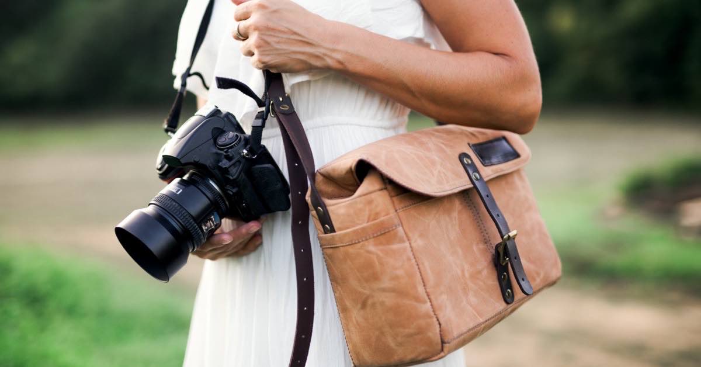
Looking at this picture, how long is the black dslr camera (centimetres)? 18.7
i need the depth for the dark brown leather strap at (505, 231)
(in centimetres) 97.8
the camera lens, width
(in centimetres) 6.2
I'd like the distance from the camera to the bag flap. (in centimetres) 95.6
